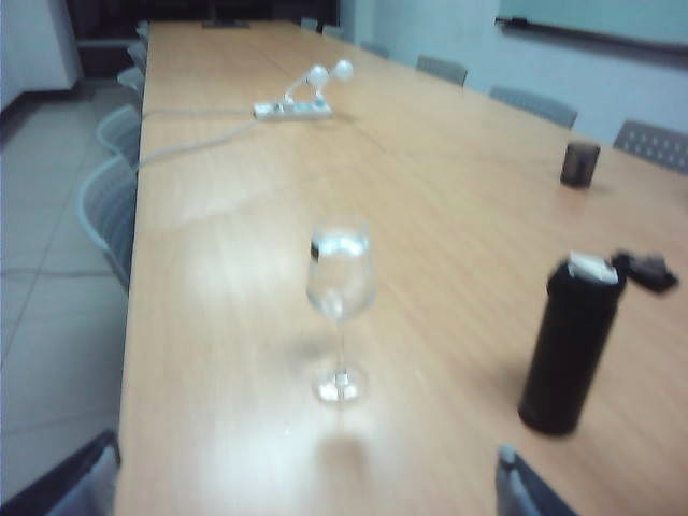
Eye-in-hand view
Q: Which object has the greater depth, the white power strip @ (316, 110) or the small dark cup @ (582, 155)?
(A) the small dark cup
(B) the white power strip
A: (B)
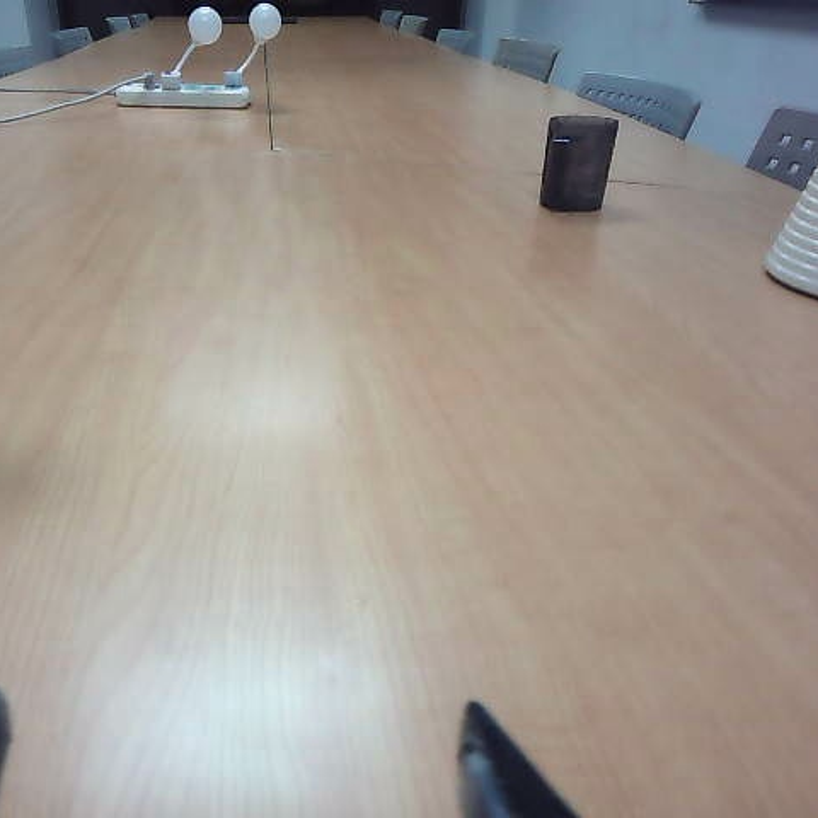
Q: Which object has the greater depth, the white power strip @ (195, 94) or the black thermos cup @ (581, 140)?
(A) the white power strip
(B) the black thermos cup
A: (A)
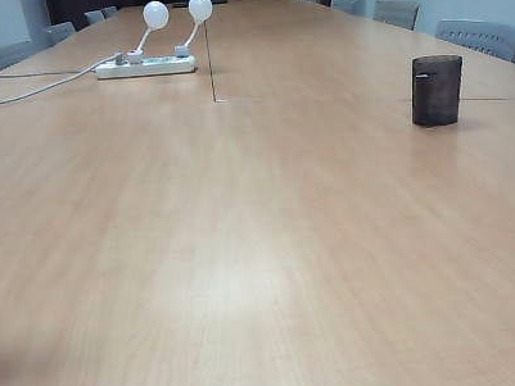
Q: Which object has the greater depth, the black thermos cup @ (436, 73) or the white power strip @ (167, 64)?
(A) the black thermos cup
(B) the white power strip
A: (B)
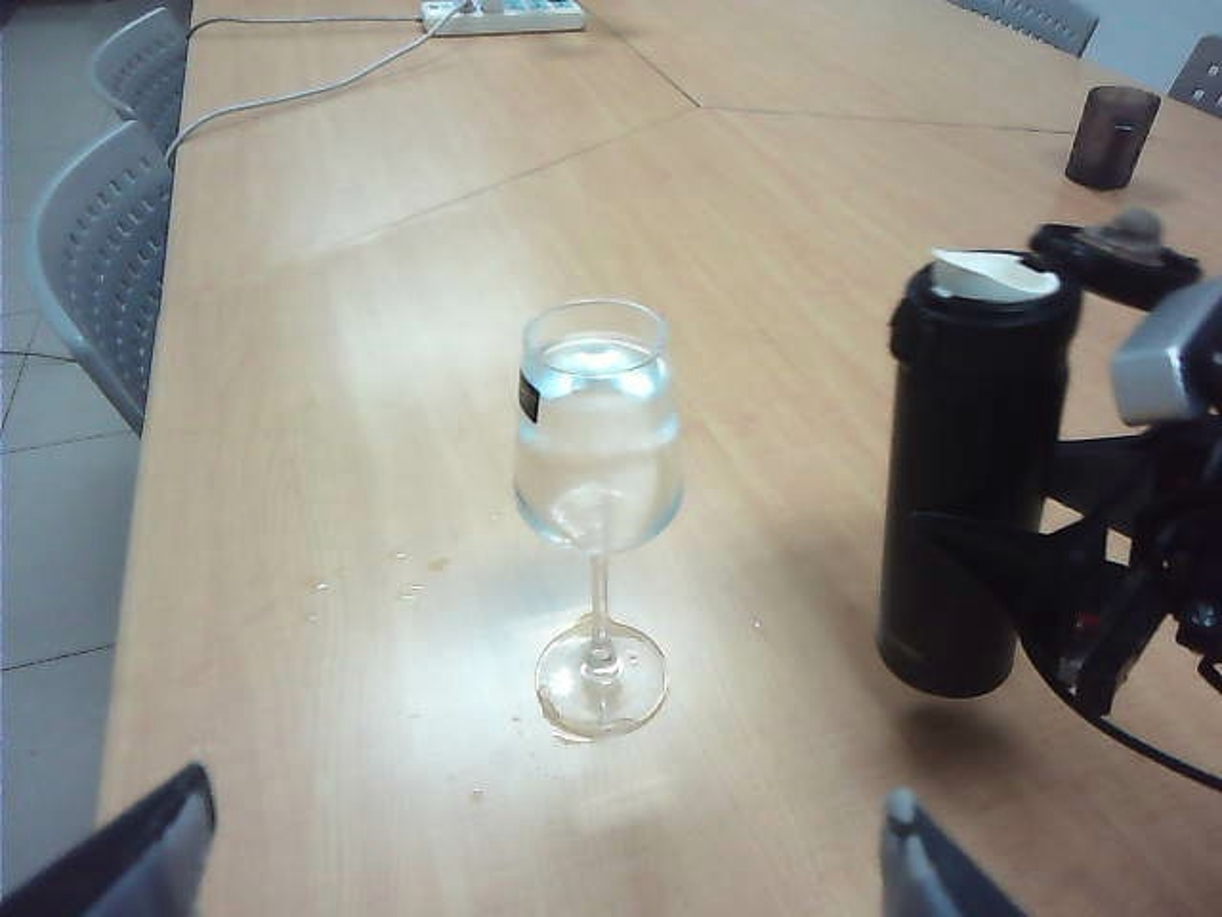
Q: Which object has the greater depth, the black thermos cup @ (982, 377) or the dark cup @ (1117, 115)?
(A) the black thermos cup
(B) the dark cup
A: (B)
